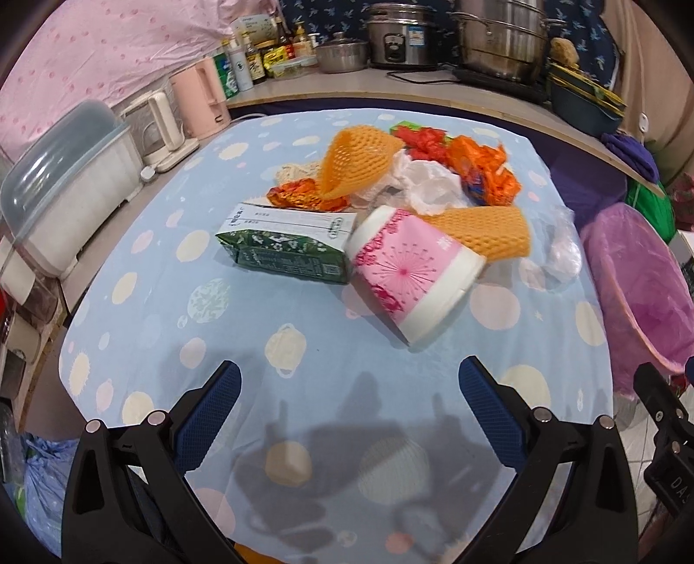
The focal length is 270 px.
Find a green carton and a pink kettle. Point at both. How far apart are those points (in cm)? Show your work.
Green carton: at (286, 250), depth: about 21.0 cm
Pink kettle: at (202, 98), depth: about 53.4 cm
Offset in the image plane: about 60.7 cm
Depth offset = 53.4 - 21.0 = 32.4 cm
Straight-line distance = sqrt(offset in the image plane^2 + depth offset^2) = sqrt(60.7^2 + 32.4^2) = 68.8 cm
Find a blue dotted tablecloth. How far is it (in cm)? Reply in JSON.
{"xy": [182, 330], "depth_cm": 21.6}
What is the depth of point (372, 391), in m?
0.18
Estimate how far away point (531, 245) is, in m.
0.24
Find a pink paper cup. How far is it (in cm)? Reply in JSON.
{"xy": [412, 282], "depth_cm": 17.1}
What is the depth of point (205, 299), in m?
0.23
